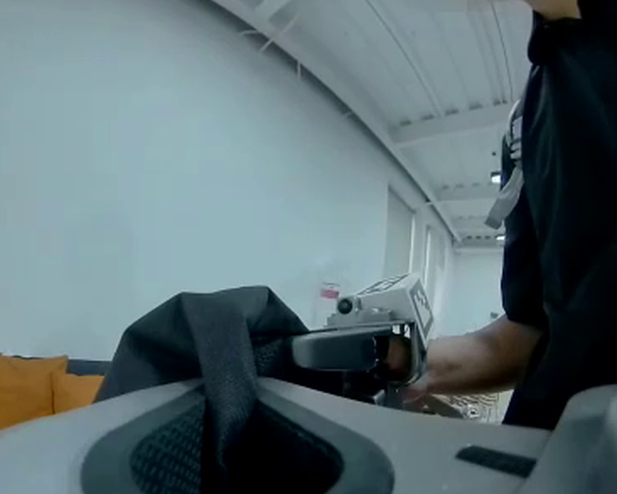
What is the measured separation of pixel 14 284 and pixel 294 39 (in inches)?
80.70

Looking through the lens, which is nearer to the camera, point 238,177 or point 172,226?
point 172,226

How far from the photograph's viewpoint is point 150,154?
37.24 inches

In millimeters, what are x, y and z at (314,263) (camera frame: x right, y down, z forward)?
(43, 118, 1828)

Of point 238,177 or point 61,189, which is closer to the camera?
point 61,189

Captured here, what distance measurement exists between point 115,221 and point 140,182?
208mm

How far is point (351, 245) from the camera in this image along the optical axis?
2.220 meters

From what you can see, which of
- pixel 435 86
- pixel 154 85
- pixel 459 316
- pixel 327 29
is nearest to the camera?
pixel 154 85

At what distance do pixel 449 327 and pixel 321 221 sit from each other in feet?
17.238

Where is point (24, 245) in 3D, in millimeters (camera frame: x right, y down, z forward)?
(-981, -13, 538)

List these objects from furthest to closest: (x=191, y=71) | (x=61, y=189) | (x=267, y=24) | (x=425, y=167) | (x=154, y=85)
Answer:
(x=425, y=167) > (x=267, y=24) > (x=191, y=71) > (x=154, y=85) > (x=61, y=189)

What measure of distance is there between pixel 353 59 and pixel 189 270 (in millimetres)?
1939

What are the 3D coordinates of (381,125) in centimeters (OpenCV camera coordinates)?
(74.1, -114.3, 240.5)

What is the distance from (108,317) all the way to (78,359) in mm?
217

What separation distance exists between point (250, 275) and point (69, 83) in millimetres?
1297

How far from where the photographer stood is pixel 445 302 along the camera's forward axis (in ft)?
18.101

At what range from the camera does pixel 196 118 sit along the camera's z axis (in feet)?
3.695

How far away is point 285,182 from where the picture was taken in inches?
63.65

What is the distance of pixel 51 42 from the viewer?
1.796 ft

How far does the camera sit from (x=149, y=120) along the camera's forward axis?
935mm

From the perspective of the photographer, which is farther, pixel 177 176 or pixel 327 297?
pixel 327 297

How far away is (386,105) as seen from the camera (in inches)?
90.77

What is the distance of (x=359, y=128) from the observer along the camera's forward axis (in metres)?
2.459
